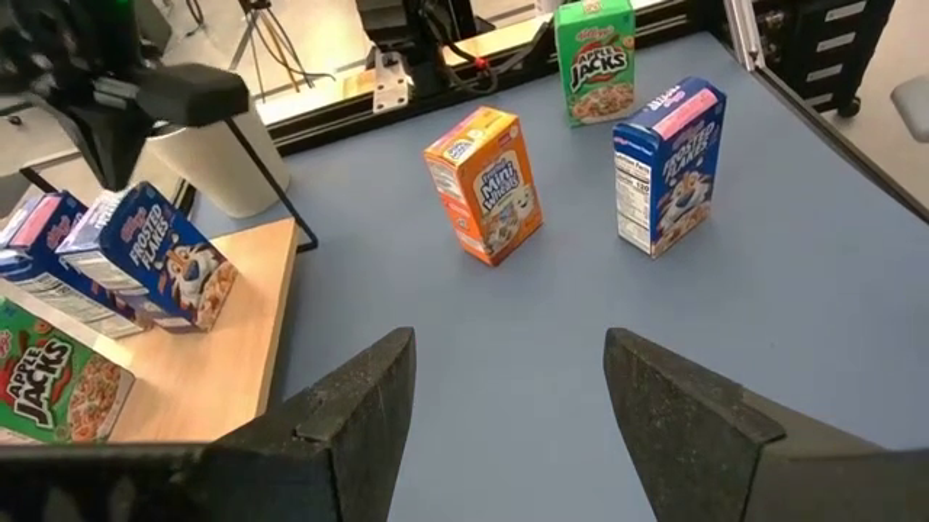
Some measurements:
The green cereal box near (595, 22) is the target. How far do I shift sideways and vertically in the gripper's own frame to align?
Shift 11.0 cm right and 12.1 cm up.
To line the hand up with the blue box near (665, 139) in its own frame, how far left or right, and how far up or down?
You'd move 12.2 cm right and 2.7 cm up.
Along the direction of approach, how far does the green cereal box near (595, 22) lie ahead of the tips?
40.2 cm from the fingertips.
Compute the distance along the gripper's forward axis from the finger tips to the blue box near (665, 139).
Close to 22.9 cm.
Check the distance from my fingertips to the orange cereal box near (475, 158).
It measures 27.1 cm.
